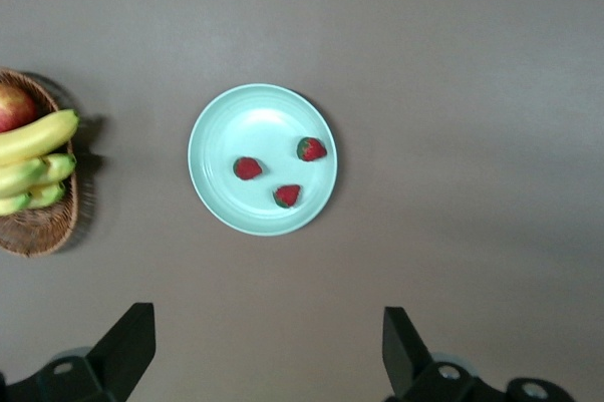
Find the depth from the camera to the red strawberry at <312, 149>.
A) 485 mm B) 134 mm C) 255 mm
A
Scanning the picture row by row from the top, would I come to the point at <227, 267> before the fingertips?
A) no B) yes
B
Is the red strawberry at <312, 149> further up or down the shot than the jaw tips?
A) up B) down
A
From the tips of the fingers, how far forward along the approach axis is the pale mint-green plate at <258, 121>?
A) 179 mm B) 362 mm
B
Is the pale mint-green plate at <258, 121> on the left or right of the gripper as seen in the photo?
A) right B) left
B
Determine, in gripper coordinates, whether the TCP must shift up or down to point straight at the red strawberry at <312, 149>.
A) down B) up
B
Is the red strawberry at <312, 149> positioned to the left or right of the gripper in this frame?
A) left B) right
B
